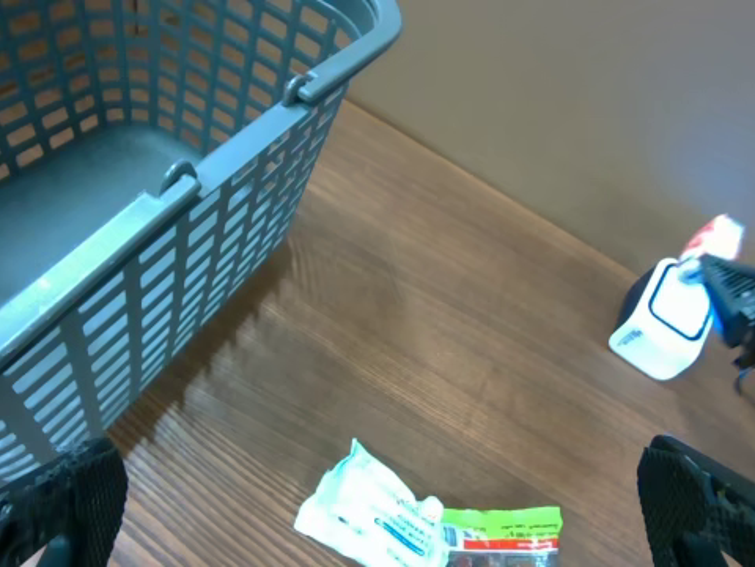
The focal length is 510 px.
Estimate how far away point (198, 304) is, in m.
0.383
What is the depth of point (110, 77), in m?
0.500
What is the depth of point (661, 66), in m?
0.558
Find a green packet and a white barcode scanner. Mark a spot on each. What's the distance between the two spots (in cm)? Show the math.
Green packet: pixel (497, 537), depth: about 42.6 cm
White barcode scanner: pixel (664, 320), depth: about 59.8 cm
Gap across the image: about 28.9 cm
Depth gap = 59.8 - 42.6 = 17.2 cm
Total distance = sqrt(gap across the image^2 + depth gap^2) = sqrt(28.9^2 + 17.2^2) = 33.6 cm
